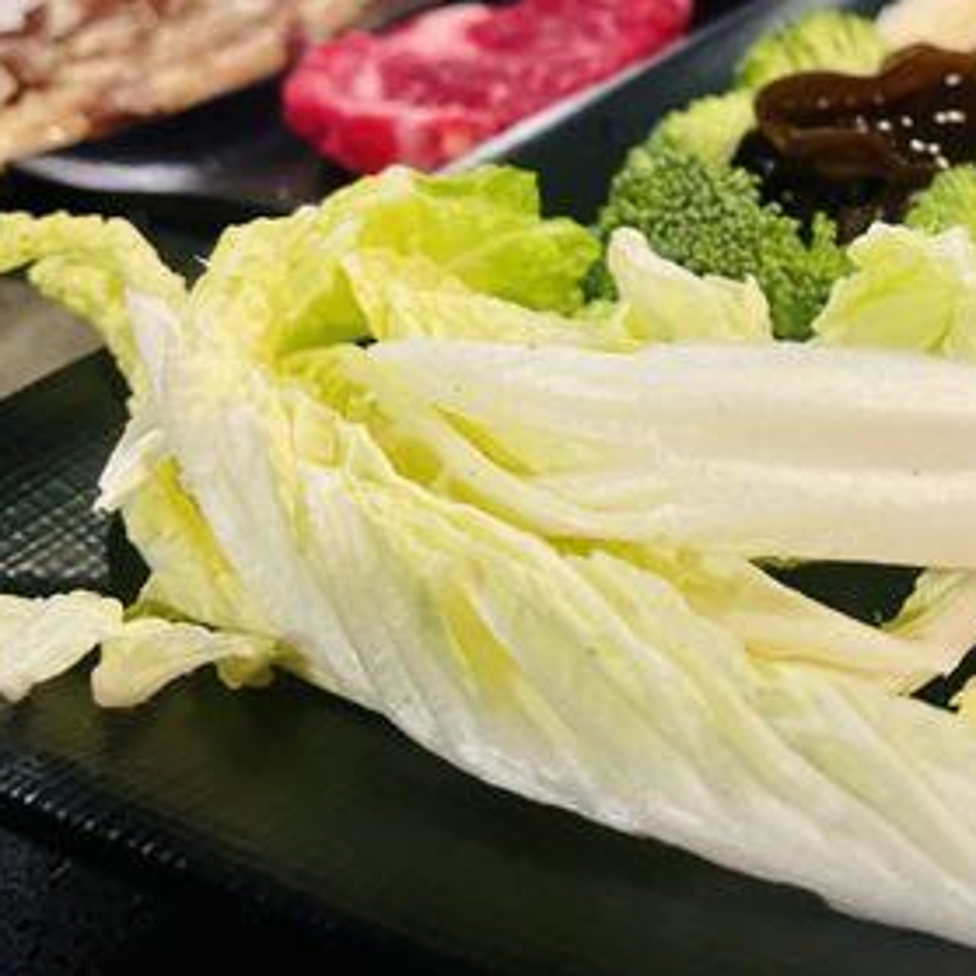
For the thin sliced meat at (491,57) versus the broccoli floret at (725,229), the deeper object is the thin sliced meat.
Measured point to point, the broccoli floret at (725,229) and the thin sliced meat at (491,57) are 15.8 centimeters apart.
